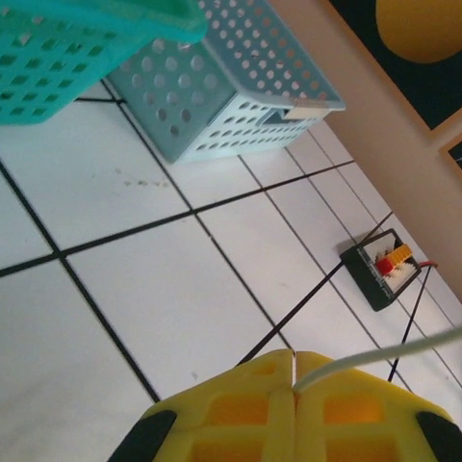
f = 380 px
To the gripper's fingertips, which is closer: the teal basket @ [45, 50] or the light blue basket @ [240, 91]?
teal basket
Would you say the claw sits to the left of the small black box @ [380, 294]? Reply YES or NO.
YES
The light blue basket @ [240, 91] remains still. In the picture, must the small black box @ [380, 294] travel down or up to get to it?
up
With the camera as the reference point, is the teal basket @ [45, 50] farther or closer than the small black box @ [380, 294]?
closer
